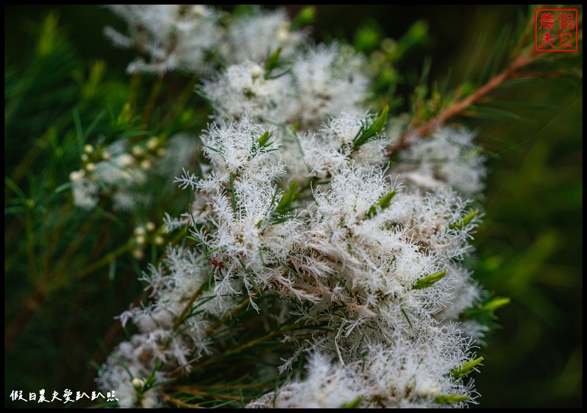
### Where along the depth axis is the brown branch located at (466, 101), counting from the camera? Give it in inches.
~7.7 inches

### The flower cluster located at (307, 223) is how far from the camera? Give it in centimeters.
~15.0 centimeters

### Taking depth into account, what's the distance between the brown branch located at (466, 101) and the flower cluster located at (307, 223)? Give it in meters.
~0.087 meters

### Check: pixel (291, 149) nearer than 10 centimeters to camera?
nope

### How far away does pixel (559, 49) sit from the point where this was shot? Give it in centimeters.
~18.5 centimeters

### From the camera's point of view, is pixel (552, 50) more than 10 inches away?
nope

